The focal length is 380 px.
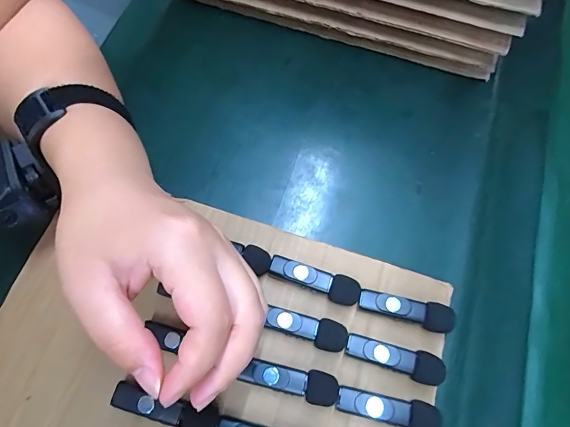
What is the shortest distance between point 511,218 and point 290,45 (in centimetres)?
24.5

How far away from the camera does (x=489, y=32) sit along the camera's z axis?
11.99 inches

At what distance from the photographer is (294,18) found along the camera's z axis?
350 mm

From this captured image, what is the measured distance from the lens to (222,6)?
1.187ft

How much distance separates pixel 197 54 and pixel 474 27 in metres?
0.242

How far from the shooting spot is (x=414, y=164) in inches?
12.53

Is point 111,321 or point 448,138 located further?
point 448,138

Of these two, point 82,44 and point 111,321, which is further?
point 82,44

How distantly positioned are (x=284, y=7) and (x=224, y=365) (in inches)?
12.19

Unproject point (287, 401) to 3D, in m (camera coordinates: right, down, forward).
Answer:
(0.002, 0.124, 0.249)

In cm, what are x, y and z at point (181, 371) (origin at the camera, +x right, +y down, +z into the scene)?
(-4.4, 6.8, 16.1)

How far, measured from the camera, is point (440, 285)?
0.910 feet

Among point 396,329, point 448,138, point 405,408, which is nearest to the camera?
point 405,408

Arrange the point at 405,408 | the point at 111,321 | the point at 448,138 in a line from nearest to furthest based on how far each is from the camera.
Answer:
the point at 111,321 < the point at 405,408 < the point at 448,138

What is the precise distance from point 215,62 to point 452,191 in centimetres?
24.0

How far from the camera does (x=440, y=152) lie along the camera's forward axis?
32.2 centimetres

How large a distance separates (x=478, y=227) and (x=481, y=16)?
16.6cm

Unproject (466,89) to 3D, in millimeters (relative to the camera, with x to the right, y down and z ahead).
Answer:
(167, -115, 348)

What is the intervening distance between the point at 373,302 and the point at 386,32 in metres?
0.236

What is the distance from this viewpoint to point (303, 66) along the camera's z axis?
0.346 metres

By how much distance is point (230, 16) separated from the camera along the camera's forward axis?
1.197 ft

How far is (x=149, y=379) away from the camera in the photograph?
6.43 inches
